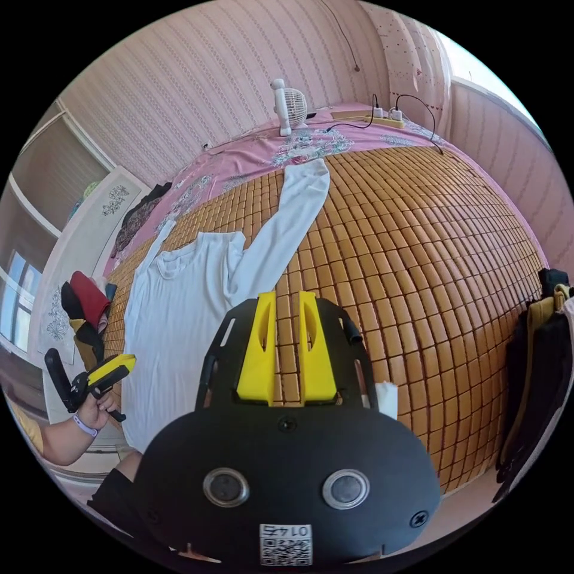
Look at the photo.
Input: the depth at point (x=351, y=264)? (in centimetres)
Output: 22.9 cm
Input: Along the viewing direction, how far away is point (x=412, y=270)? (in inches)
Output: 7.7 in
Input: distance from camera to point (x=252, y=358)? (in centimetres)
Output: 7.1 cm
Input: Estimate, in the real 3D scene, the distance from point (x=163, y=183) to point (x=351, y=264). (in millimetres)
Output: 1665 mm
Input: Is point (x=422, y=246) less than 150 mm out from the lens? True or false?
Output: false
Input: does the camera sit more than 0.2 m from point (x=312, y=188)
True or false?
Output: true
